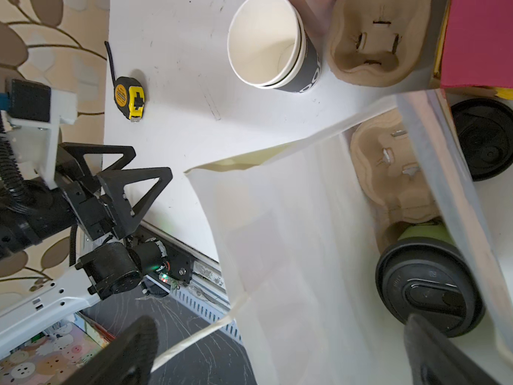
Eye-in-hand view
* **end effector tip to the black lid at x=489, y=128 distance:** 310 mm
